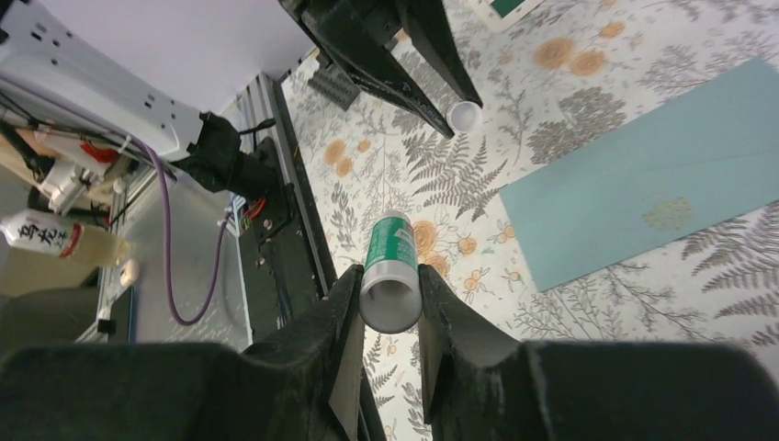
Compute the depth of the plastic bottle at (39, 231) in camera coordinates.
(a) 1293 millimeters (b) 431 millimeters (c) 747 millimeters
c

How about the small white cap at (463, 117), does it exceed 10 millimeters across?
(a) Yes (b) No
a

